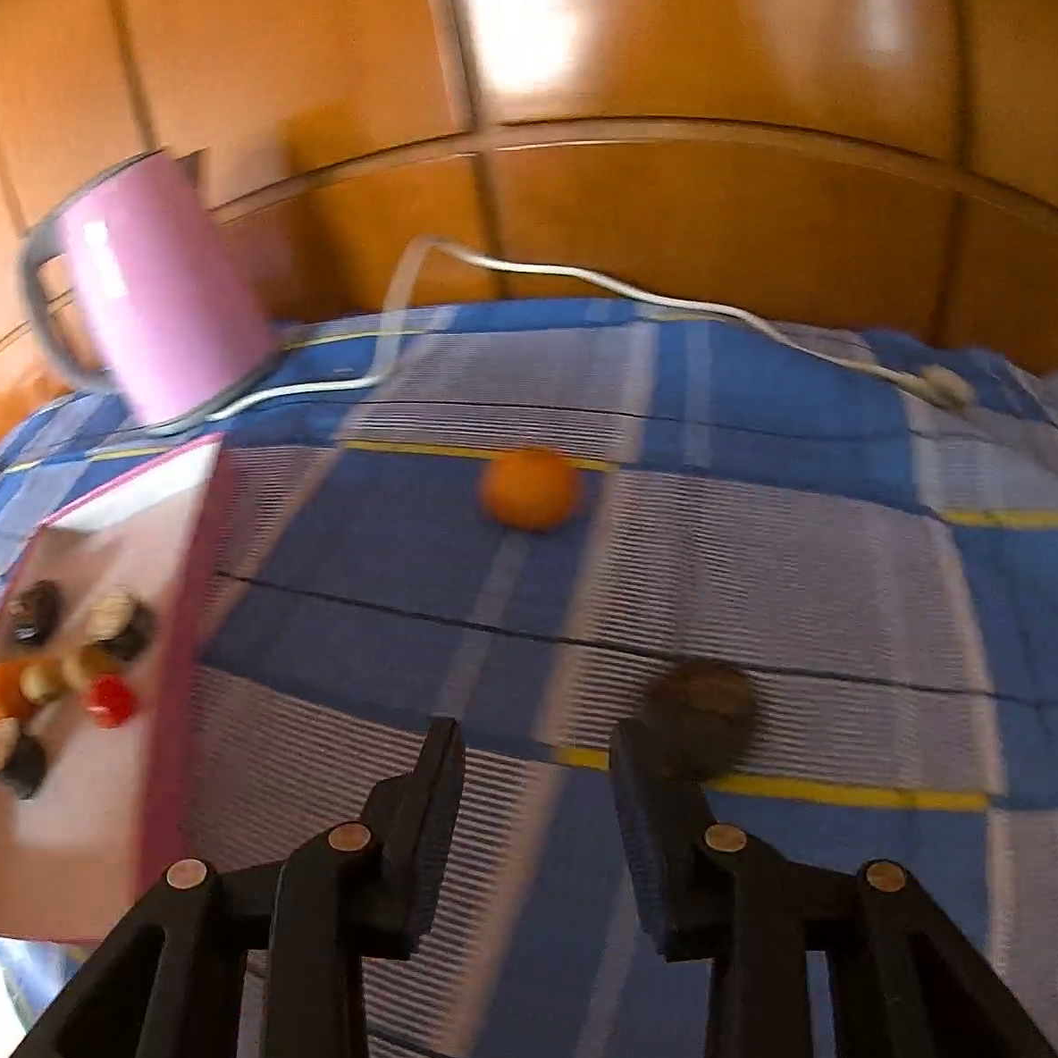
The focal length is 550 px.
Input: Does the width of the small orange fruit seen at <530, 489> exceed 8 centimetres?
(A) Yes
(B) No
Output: (B) No
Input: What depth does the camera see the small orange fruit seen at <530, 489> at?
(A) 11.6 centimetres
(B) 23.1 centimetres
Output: (B) 23.1 centimetres
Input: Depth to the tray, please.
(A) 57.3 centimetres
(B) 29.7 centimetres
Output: (B) 29.7 centimetres
